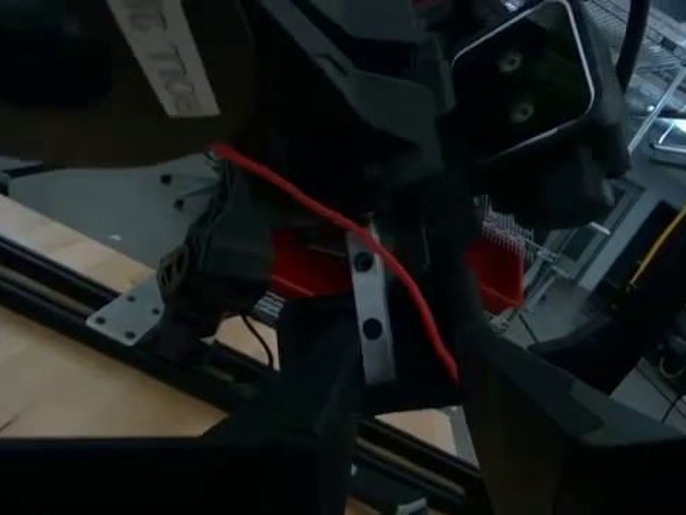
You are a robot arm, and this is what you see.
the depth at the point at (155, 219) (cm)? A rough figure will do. Close to 259 cm.
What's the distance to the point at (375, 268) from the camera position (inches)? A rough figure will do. 5 in.
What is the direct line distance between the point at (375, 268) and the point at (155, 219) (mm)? My estimate is 2670 mm.
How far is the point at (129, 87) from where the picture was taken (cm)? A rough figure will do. About 8 cm.
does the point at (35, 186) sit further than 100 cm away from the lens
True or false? true
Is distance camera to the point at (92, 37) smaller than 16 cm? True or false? true
